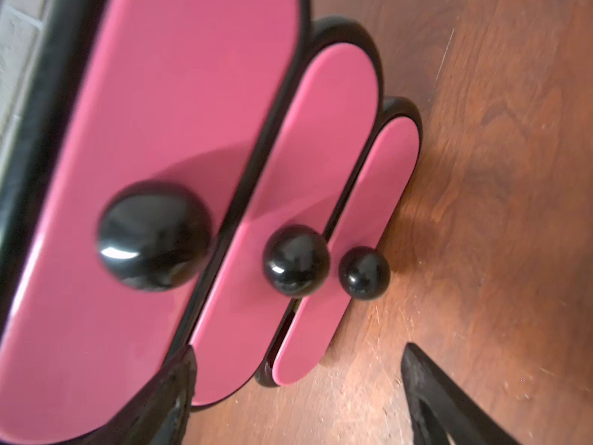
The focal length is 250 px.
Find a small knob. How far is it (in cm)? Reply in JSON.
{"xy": [363, 272], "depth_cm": 14.4}
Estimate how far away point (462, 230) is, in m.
0.149
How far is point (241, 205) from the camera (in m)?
0.099
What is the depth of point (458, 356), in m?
0.138
